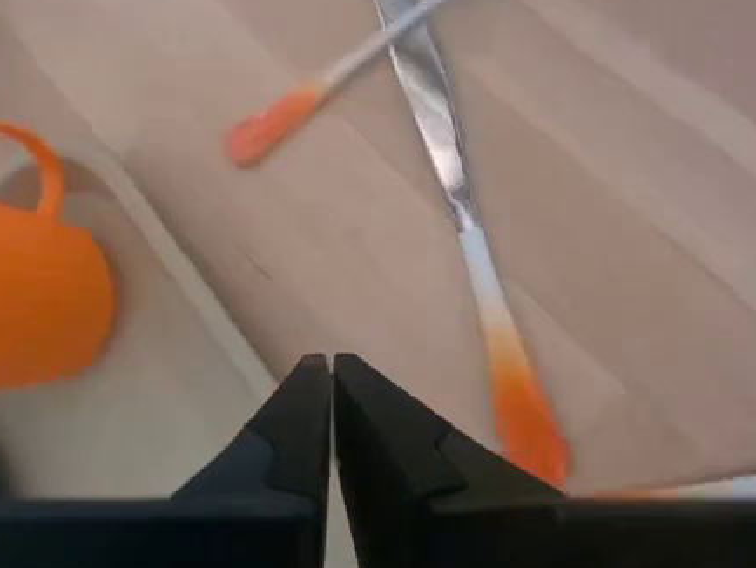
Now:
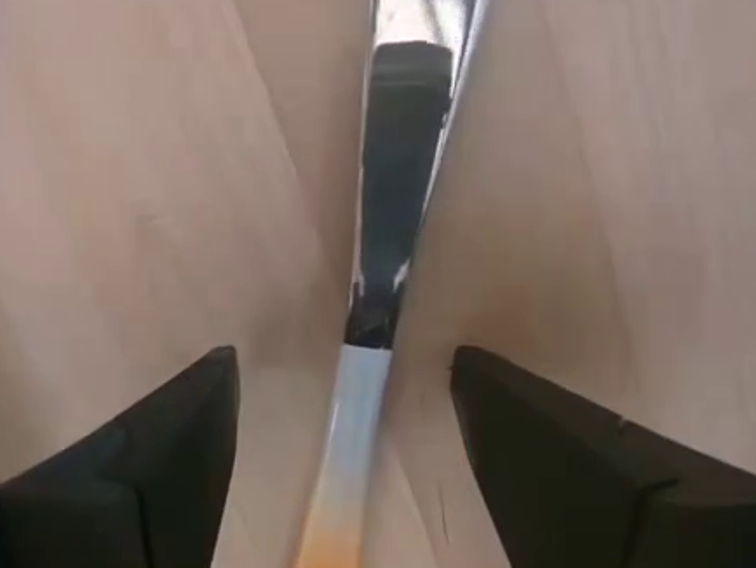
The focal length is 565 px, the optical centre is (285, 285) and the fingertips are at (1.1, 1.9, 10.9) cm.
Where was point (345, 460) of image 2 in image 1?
[484, 287]
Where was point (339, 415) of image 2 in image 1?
[471, 264]
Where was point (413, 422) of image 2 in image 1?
[506, 253]
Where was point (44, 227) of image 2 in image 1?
[314, 256]
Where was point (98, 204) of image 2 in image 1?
[334, 235]
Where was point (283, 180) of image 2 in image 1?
[405, 190]
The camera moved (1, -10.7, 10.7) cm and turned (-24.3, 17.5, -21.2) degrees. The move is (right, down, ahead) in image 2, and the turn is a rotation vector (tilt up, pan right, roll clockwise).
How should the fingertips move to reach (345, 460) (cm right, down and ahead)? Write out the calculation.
Same point in image 1: (484, 287)
Lens distortion: small
Corrected for the turn = (484, 287) rotated by (24.3, -17.5, 21.2) degrees = (343, 88)
Disparity in y = 88 - 460 = -372 px
Pixels from centre = 88 - 285 = -197 px
Depth = (focal length · move down - pixels from centre · move ahead) / disparity = (565 · (-10.7) - (-197) · 10.7) / (-372) = (-6045.5 - (-2107.9)) / (-372) = -3937.6 / (-372) = 10.6 cm
Right of the camera = (x - centre x) · depth / focal length = (345 - 285) · 10.6 / 565 = 1.1 cm
Down from the camera = (y - centre y) · depth / focal length = (460 - 285) · 10.6 / 565 = 3.3 cm
From the fingertips = (right, down, depth) - fingertips = (1.1, 3.3, 10.6) - (1.1, 1.9, 10.9) = (0.0, 1.4, -0.3) cm
Between the fingers? maybe
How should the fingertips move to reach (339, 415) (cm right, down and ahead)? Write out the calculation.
Same point in image 1: (471, 264)
Lens distortion: small
Corrected for the turn = (471, 264) rotated by (24.3, -17.5, 21.2) degrees = (342, 60)
Disparity in y = 60 - 415 = -355 px
Pixels from centre = 60 - 285 = -225 px
Depth = (focal length · move down - pixels from centre · move ahead) / disparity = (565 · (-10.7) - (-225) · 10.7) / (-355) = (-6045.5 - (-2407.5)) / (-355) = -3638 / (-355) = 10.2 cm
Right of the camera = (x - centre x) · depth / focal length = (339 - 285) · 10.2 / 565 = 1.0 cm
Down from the camera = (y - centre y) · depth / focal length = (415 - 285) · 10.2 / 565 = 2.3 cm
From the fingertips = (right, down, depth) - fingertips = (1.0, 2.3, 10.2) - (1.1, 1.9, 10.9) = (-0.1, 0.4, -0.7) cm
Between the fingers? yes
